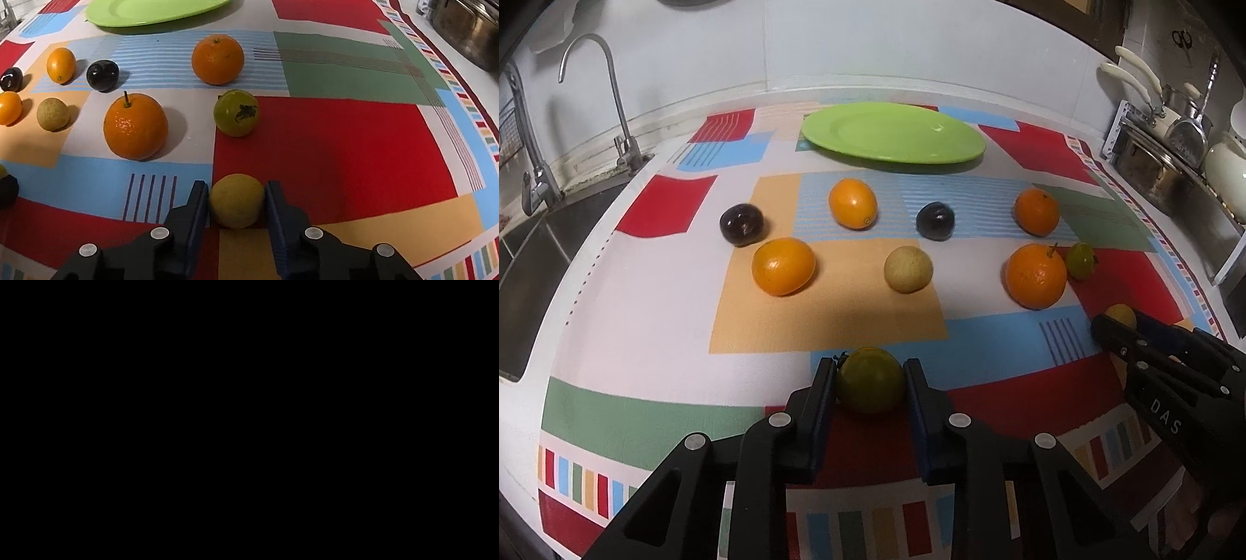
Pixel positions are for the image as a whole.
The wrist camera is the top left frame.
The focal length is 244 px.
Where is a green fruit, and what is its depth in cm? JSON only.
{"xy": [236, 112], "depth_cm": 14.4}
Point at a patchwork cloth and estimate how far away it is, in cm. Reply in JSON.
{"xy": [331, 151], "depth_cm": 15.4}
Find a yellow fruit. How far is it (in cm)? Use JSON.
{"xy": [236, 200], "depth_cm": 10.6}
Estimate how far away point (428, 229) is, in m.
0.112
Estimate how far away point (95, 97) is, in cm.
18.1
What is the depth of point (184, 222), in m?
0.087
